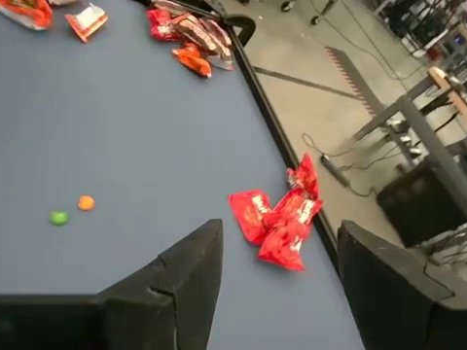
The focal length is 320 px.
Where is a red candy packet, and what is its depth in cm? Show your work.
Position in the image: (302, 176)
Edge pixels: (289, 183), (316, 174)
Apparent size = √((316 − 289)² + (183 − 174)²) = 28 px
Real size ≈ 4.8 cm
Distance = focal length × real size / apparent size = 320 × 4.8 / 28 = 54.9 cm
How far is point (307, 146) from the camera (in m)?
2.325
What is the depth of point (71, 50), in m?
0.441
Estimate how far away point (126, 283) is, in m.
0.062
